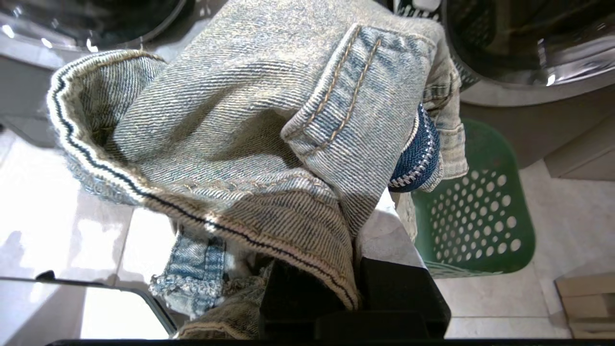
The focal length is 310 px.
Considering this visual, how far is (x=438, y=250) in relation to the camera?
0.729 meters

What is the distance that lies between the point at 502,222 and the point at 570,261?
0.438 meters

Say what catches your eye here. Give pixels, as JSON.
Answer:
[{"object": "denim garment", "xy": [250, 125]}]

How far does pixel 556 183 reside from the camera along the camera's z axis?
3.040 feet

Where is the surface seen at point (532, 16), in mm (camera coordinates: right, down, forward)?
(334, -229, 453)

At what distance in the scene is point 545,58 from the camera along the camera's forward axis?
513mm

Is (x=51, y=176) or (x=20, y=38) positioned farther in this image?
(x=51, y=176)

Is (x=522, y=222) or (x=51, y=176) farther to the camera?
(x=51, y=176)

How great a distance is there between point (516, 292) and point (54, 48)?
1061 mm

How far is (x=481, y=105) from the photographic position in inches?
23.07

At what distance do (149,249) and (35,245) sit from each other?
0.243 m

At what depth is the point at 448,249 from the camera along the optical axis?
27.55 inches

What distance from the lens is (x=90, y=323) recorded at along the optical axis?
17.20 inches

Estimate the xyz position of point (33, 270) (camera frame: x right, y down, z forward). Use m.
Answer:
(-0.579, 0.209, 0.666)

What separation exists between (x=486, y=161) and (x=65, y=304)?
2.502ft

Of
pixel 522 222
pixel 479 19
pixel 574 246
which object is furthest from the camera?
pixel 574 246

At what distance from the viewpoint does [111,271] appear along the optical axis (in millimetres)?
679

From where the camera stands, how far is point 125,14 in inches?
18.44
